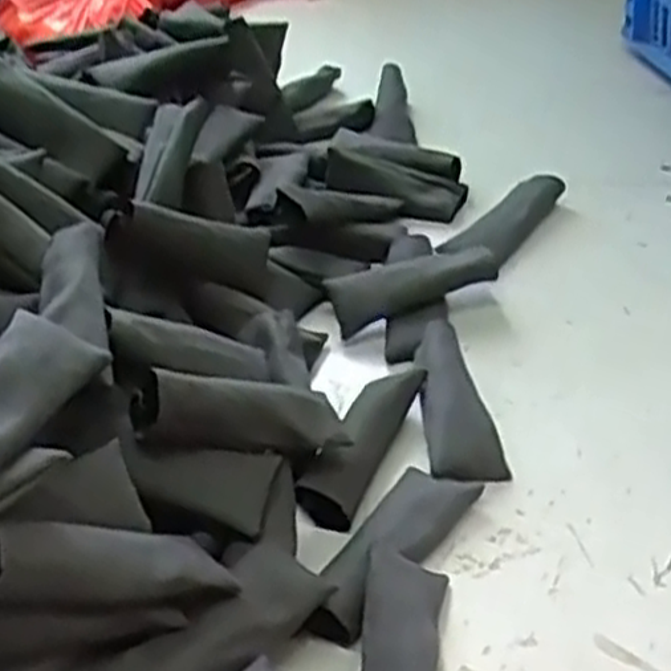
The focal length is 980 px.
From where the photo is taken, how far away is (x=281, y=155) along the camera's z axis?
750 mm

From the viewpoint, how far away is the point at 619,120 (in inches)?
35.38

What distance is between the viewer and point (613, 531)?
472mm

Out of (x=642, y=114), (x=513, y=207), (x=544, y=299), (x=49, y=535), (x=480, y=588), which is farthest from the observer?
(x=642, y=114)

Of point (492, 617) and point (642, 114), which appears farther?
point (642, 114)

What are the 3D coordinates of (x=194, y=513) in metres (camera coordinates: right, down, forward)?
(-0.064, 0.081, 0.449)

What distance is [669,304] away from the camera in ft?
2.00

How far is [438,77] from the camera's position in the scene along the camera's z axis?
3.725ft

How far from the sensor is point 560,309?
0.61 metres

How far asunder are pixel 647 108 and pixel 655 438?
0.43 metres

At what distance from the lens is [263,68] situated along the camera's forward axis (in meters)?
0.81

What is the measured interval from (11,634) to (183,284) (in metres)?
0.26

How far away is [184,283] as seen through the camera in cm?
58.5

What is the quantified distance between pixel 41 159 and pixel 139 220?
73mm

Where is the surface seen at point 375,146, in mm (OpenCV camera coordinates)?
(31, -143, 747)

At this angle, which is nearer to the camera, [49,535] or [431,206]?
[49,535]

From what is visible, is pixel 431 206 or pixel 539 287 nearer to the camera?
pixel 539 287

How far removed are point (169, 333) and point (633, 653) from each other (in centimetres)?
26.5

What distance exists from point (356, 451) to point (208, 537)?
0.09 meters

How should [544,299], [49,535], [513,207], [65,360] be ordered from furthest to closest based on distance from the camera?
1. [513,207]
2. [544,299]
3. [65,360]
4. [49,535]

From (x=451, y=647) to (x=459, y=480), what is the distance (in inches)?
3.52

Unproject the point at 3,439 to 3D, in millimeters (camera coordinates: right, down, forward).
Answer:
(-122, 38, 365)

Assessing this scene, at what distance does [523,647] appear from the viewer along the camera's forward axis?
0.43 m
